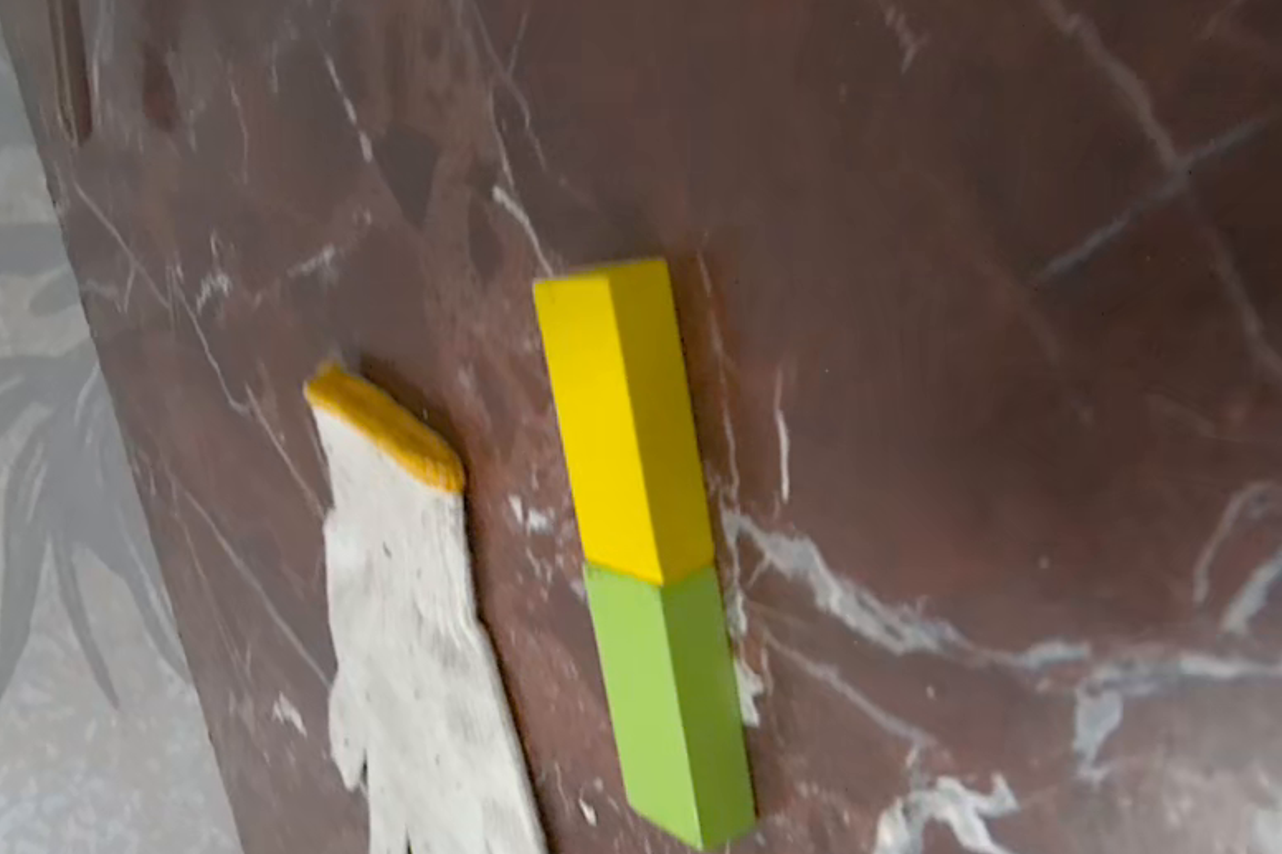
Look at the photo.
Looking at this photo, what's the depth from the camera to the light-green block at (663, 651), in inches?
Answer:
around 7.7 in
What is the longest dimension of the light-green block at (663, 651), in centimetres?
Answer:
around 4.8 cm
